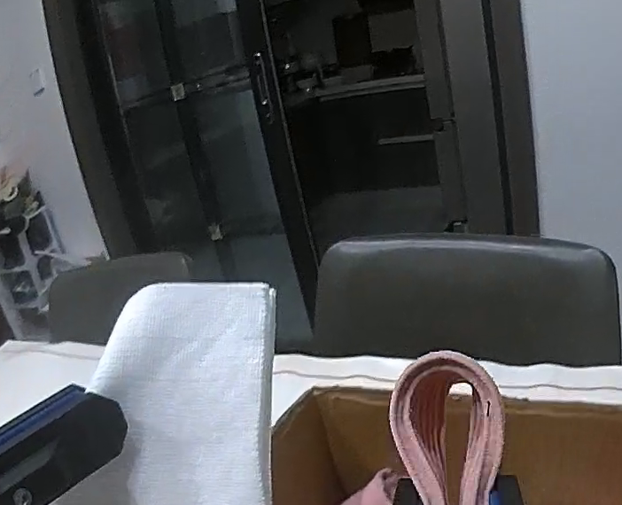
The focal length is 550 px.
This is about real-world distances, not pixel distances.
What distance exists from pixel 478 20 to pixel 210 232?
3.648ft

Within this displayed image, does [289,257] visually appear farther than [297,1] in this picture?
No

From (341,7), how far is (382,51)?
435 mm

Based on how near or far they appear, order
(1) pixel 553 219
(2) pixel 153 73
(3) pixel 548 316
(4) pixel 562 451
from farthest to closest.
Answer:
(2) pixel 153 73 → (1) pixel 553 219 → (3) pixel 548 316 → (4) pixel 562 451

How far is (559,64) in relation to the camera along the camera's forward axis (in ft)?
3.577

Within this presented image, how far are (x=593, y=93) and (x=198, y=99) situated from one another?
1.180 metres

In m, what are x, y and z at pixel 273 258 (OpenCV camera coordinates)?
(-0.129, 0.017, 1.863)

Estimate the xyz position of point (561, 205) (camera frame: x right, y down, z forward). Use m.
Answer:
(0.594, -0.127, 1.222)

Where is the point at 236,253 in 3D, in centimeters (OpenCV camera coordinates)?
(-26.5, 0.0, 191.9)

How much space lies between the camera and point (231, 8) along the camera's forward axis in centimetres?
152.9

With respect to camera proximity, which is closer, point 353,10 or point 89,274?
point 89,274

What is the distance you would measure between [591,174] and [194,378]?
1238 mm

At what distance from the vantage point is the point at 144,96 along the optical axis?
1804 millimetres

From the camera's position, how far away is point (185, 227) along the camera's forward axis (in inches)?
77.44

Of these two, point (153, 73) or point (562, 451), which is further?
point (153, 73)

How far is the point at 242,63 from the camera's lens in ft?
5.232

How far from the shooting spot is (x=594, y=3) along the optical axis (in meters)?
0.996

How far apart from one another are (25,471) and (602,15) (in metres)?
1.259

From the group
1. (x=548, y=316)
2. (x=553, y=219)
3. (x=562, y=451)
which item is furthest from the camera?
(x=553, y=219)

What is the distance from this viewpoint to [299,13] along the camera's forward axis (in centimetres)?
363.0

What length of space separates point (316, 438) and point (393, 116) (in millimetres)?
3196

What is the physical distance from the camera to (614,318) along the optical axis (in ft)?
1.606

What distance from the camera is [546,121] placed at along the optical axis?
1162 millimetres
